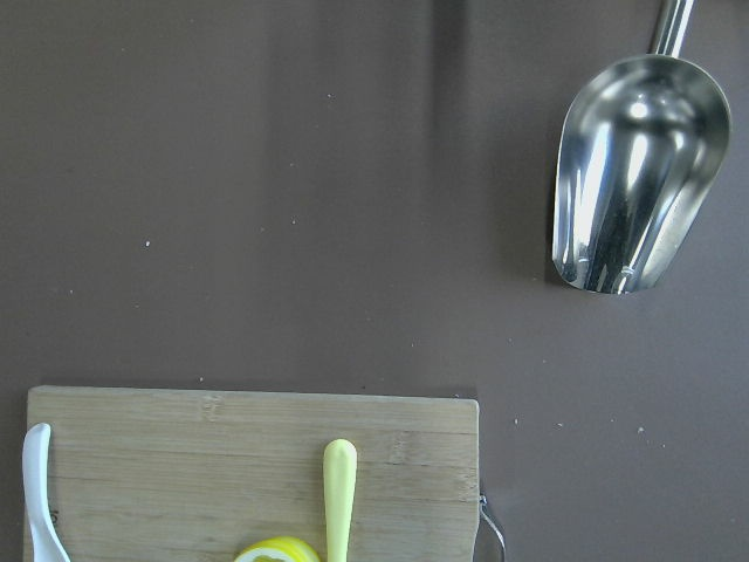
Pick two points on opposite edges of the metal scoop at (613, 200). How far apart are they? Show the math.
Physical span ≈ 14.9 cm
Endpoints: (572, 283), (683, 61)
Span in pixels = √((683 − 572)² + (283 − 61)²) = 248 px
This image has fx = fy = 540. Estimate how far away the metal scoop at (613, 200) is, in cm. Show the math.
Depth = focal length × physical span ÷ span in pixels = 540 × 14.9 ÷ 248 = 32.4 cm
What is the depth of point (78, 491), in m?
0.39
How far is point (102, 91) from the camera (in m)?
0.42
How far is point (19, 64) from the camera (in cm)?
43.1
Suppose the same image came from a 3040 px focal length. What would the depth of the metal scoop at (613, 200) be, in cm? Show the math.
Depth = focal length × physical span ÷ span in pixels = 3040 × 14.9 ÷ 248 = 182.6 cm
